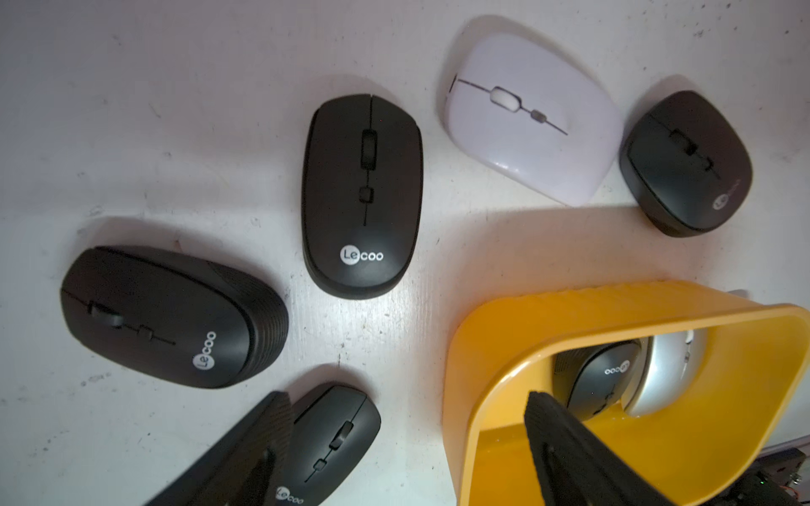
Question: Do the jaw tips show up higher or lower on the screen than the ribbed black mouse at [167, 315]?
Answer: lower

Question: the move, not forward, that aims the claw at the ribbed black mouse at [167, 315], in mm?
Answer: left: 108, up: 5

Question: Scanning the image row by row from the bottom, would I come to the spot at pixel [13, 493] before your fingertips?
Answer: yes

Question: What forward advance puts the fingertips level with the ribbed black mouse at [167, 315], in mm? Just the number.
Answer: 39

